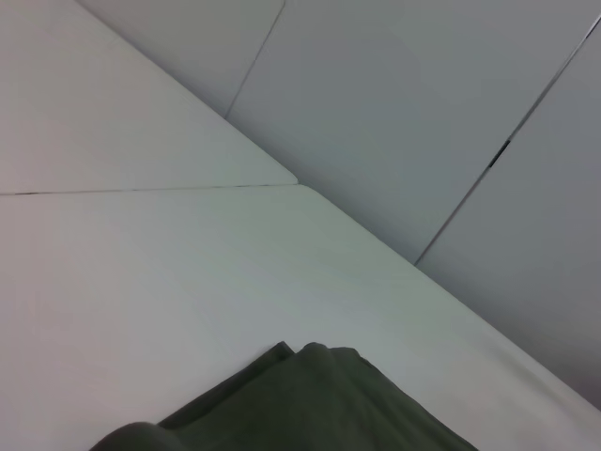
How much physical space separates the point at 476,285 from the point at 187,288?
49.1cm

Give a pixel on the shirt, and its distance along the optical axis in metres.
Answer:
[300, 405], 0.319 metres

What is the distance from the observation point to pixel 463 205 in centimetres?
79.2

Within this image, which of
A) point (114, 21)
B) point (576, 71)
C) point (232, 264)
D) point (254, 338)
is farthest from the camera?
point (114, 21)

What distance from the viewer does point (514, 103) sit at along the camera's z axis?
74.8 cm

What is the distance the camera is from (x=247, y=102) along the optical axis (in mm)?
925

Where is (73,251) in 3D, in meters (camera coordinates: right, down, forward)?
(-0.155, 0.015, 0.404)

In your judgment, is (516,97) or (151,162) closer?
(151,162)

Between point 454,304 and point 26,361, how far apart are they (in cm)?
55.7

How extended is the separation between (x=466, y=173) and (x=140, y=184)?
45.0cm

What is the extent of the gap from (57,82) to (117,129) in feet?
0.328

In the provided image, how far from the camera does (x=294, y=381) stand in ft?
1.101

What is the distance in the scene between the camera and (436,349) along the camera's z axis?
589mm

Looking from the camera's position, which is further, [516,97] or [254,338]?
[516,97]

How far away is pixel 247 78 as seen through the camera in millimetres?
920

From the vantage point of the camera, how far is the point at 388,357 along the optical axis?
0.518m

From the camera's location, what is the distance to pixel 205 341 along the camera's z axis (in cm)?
39.4

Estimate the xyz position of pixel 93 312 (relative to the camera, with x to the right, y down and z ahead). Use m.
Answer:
(-0.125, 0.052, 0.359)
